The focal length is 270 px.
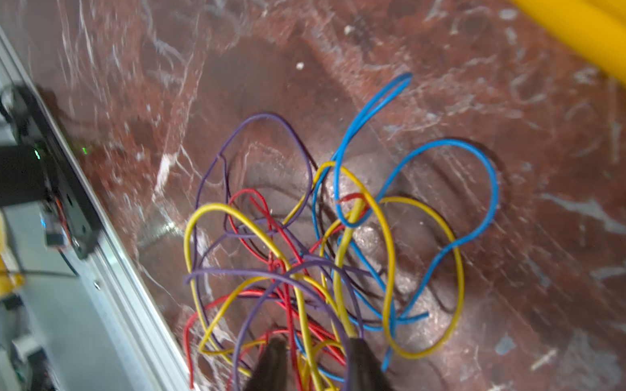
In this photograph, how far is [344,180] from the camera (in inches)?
4.85

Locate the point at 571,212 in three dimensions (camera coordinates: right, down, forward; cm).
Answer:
(8.1, 0.5, 8.4)

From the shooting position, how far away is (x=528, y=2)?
0.192 feet

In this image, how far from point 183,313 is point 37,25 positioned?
30.0 centimetres

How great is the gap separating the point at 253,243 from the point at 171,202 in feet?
0.274

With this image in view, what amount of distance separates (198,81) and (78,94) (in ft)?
0.572

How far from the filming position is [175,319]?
0.237 metres

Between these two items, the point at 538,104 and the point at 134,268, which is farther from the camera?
the point at 134,268

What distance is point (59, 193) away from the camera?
29.5cm

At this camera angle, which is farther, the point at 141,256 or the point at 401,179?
the point at 141,256

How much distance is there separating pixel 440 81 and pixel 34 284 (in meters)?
0.687

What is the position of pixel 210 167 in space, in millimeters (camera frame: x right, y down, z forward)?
(-64, -16, 171)

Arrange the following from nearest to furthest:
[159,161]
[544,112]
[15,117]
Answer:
1. [544,112]
2. [159,161]
3. [15,117]

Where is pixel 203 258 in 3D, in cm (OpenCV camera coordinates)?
(-7.8, 4.2, 19.5)

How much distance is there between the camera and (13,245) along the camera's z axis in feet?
1.675

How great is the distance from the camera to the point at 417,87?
0.100 meters

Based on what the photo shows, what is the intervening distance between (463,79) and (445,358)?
0.104 m

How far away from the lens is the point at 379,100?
0.355 feet

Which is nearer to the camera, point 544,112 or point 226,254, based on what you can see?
point 544,112

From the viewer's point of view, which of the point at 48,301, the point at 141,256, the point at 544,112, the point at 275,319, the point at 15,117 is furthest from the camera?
the point at 48,301

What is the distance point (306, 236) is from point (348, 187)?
3.6cm

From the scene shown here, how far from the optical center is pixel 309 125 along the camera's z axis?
12.8 cm

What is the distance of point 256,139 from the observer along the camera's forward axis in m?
0.147
